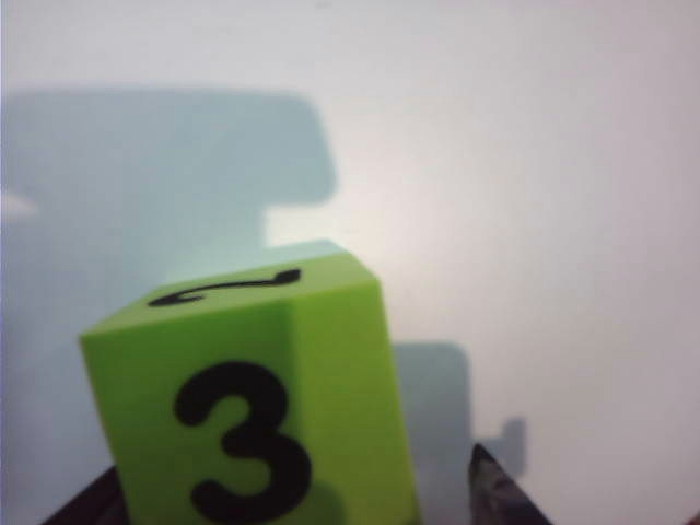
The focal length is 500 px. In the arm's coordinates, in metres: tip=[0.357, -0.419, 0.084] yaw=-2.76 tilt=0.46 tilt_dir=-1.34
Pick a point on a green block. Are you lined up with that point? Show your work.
Green block: at (246, 393)
Going straight down, the gripper lands at: (310, 462)
Error right in the picture: about -0.010 m
Error up in the picture: about 0.018 m
Picture right, in the arm's axes = (cos(yaw), sin(yaw)) = (cos(-2.76), sin(-2.76)) = (-0.928, -0.372)
Picture up, in the arm's axes = (-sin(yaw), cos(yaw)) = (0.372, -0.928)
Move = error right * picture right + error up * picture up = -0.010 * (-0.928, -0.372) + 0.018 * (0.372, -0.928) = (0.016, -0.013) m
New position = tip + move = (0.357, -0.419) + (0.016, -0.013) = (0.373, -0.432) m
Distance to move = sqrt(0.016^2 + (-0.013)^2) = 0.021 m
Lined up (within 0.02 m)? 0.021 >= 0.02, so no
